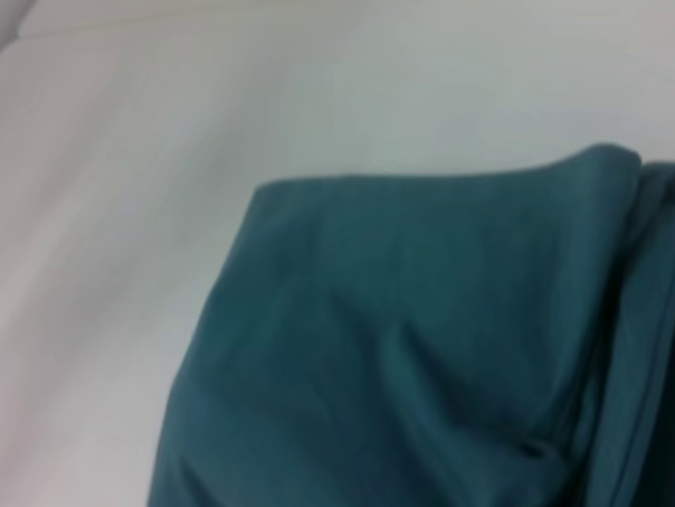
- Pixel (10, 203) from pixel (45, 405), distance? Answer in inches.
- 9.9 inches
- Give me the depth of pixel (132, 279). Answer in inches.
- 18.7 inches
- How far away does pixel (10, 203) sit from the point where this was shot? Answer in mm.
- 627 millimetres
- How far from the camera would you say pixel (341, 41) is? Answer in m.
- 0.493 metres
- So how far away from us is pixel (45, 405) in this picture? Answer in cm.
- 45.2 centimetres
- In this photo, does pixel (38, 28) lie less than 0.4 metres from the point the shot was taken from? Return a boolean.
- False
